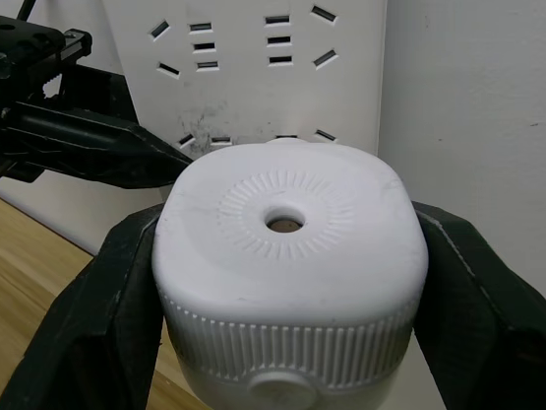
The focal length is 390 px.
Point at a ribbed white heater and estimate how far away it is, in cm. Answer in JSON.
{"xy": [293, 320], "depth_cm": 6.3}
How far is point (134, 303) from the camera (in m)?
0.07
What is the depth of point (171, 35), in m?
0.12
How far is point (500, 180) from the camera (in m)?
0.17
